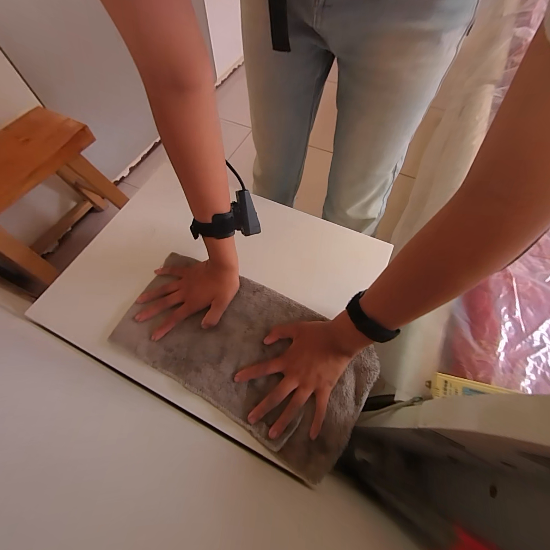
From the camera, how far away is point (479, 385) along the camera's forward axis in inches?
13.73

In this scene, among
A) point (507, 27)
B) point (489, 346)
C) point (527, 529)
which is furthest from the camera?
point (507, 27)

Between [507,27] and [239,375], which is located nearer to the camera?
[239,375]

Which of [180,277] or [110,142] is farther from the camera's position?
[110,142]

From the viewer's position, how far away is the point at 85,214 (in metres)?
1.073

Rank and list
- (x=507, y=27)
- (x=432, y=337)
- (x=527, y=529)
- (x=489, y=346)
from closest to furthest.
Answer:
(x=527, y=529) < (x=489, y=346) < (x=432, y=337) < (x=507, y=27)

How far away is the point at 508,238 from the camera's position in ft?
0.627

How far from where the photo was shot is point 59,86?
0.968 m

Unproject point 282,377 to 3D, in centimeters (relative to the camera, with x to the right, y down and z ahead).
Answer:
(1.0, 14.3, 36.9)

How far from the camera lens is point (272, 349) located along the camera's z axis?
39.5 centimetres

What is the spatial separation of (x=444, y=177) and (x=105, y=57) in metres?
1.443

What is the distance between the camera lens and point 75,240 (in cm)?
104.5

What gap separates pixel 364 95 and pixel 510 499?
0.602 meters

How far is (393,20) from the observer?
13.40 inches

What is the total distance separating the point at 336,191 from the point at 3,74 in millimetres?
1555

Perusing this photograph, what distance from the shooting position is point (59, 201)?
0.951 metres

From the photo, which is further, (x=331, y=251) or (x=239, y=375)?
(x=331, y=251)

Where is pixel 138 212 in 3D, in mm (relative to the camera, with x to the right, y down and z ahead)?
(-284, -130, 547)

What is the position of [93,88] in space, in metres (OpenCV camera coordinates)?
(-0.747, -0.768, 1.084)

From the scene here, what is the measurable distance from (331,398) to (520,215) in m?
0.293

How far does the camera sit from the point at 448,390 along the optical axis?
369 mm

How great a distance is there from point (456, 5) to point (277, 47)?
0.230 meters

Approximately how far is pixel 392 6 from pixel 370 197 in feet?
0.928
